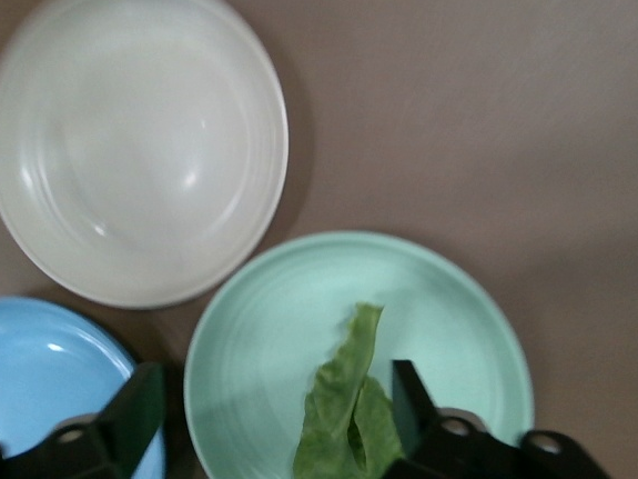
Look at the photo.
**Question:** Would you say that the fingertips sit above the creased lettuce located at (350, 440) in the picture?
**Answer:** Yes.

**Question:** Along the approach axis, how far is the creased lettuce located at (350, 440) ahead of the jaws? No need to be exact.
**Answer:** The fingertips would draw level with the creased lettuce located at (350, 440) after a forward move of 72 millimeters.

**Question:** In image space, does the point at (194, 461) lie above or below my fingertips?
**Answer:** In the 2D image, the point at (194, 461) is below the fingertips.

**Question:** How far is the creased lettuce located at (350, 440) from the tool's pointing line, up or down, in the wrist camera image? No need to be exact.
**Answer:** Relative to where the jaws point in the wrist view, the creased lettuce located at (350, 440) is 79 millimeters down.

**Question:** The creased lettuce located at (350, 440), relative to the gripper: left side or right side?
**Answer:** Aligning the TCP with the creased lettuce located at (350, 440) requires a shift to the right.

